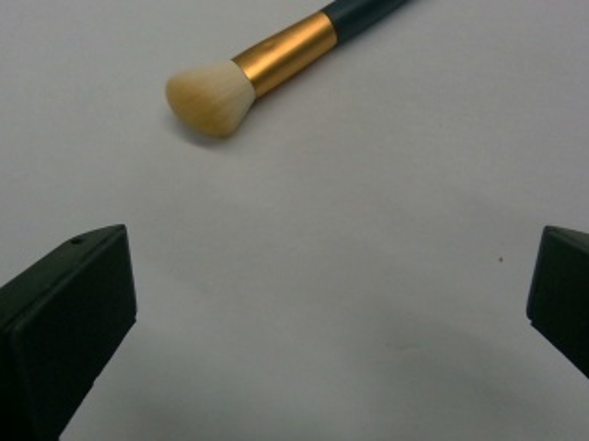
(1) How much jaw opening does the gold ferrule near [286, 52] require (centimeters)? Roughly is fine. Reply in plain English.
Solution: To grasp the gold ferrule near [286, 52], the gripper must open about 2 centimeters.
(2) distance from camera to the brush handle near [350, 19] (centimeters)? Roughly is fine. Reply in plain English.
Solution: From the viewpoint of this photo, the brush handle near [350, 19] is 18 centimeters away.
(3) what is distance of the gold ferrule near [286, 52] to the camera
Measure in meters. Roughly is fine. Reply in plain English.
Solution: The camera is separated from the gold ferrule near [286, 52] by 0.17 meters.
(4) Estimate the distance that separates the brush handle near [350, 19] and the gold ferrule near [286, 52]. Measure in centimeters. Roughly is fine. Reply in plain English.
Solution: Measured in 3D, the distance from the brush handle near [350, 19] to the gold ferrule near [286, 52] is 3 centimeters.
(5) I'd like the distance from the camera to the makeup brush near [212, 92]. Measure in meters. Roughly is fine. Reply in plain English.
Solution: From the lens, the makeup brush near [212, 92] is about 0.16 meters away.
